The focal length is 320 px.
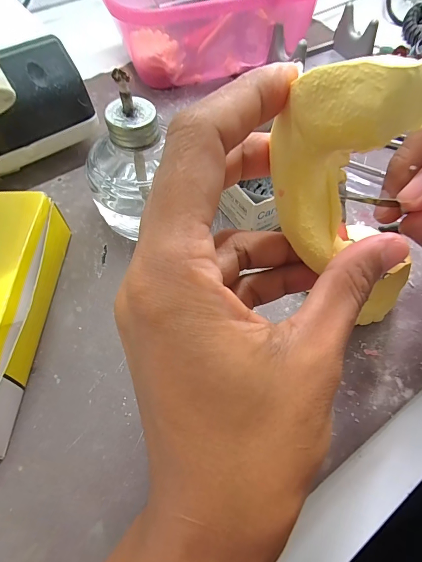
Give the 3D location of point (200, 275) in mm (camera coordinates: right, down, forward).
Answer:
(-2, 0, 84)

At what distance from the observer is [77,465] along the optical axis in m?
0.15

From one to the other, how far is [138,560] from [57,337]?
14.3 cm

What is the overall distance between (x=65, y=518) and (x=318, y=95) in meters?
0.20

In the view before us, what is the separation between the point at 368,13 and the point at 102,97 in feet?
1.19

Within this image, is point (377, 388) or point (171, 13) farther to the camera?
point (171, 13)

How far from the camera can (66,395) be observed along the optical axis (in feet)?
0.58

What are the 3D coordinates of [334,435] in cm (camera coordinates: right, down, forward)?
(6.8, 8.5, 15.4)

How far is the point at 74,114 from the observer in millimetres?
263

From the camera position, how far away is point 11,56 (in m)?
0.24

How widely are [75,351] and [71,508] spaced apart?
8.4cm

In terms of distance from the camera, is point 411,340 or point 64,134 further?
point 64,134

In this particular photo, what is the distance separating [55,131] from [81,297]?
0.13 m

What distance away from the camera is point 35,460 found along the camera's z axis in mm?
157

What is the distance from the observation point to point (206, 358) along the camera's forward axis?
0.08 meters

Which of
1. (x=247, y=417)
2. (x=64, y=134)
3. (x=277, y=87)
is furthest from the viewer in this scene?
(x=64, y=134)

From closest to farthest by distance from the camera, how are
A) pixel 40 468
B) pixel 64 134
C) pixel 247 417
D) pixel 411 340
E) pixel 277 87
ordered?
pixel 247 417 → pixel 277 87 → pixel 40 468 → pixel 411 340 → pixel 64 134

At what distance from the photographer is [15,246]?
193 mm

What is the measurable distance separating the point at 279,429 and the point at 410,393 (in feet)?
0.43

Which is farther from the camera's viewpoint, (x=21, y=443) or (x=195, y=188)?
(x=21, y=443)

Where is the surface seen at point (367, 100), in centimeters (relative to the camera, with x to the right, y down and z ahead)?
(3.8, -4.2, 8.2)

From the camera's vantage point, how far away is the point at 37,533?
137 mm

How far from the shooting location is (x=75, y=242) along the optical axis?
241 mm
